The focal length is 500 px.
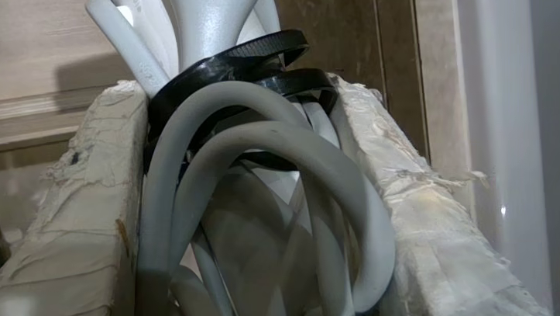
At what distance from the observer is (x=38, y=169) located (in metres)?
0.829

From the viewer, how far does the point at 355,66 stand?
56.2 centimetres

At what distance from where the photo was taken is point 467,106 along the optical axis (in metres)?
0.463

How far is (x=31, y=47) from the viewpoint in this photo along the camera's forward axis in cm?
59.7

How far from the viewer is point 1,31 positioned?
579mm

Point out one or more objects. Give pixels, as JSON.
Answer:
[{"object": "bundled cord", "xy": [257, 185]}]

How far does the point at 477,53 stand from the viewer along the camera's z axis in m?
0.447

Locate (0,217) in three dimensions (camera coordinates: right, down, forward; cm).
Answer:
(-48.3, 10.5, 80.0)

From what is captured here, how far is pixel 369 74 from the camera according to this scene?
0.531 metres

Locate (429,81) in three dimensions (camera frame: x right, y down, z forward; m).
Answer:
(0.131, -0.068, 0.458)

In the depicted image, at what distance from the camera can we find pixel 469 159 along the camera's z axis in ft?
1.540
